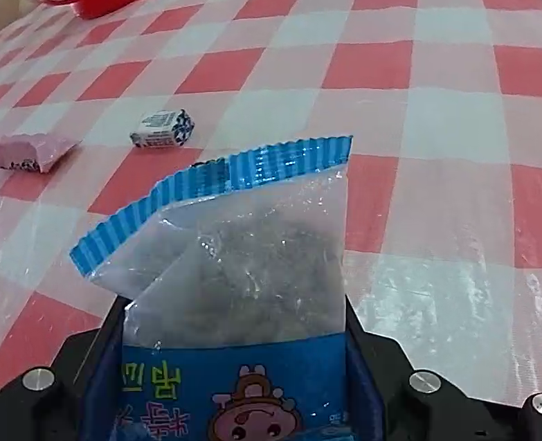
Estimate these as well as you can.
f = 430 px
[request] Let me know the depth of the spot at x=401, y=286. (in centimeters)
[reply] 15.7 centimeters.
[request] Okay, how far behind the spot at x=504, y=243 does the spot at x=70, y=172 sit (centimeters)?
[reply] 11.2 centimeters.
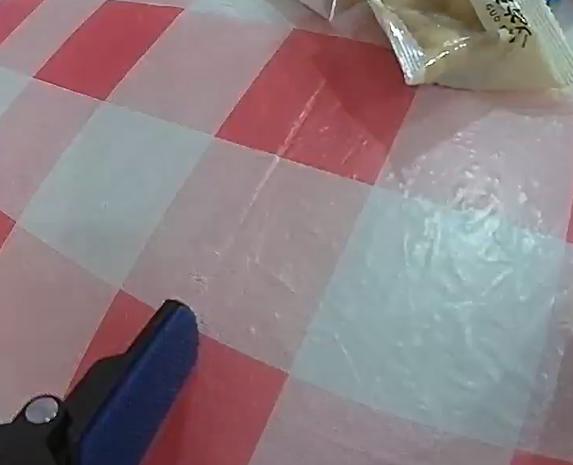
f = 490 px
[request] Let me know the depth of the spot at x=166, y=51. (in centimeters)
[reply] 18.4 centimeters.
